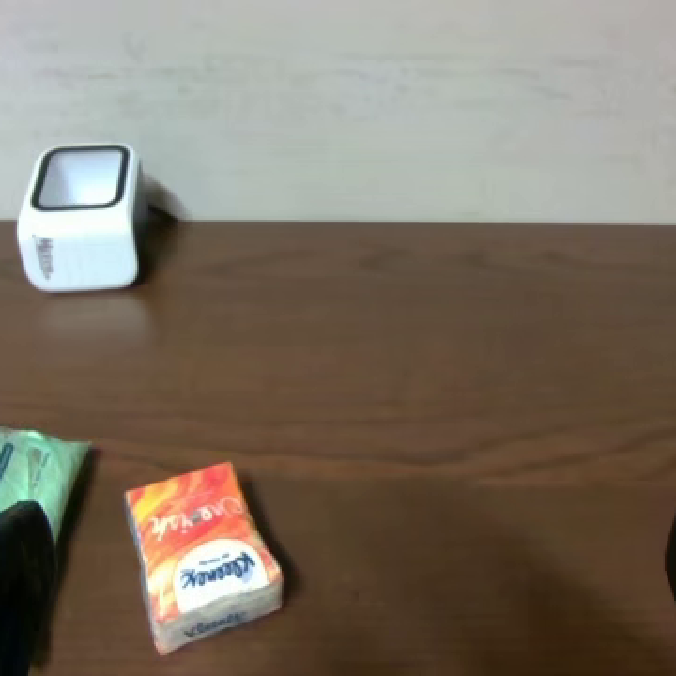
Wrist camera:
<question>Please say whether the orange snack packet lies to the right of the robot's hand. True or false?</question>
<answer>false</answer>
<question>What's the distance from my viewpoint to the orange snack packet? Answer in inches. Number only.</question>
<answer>9.5</answer>
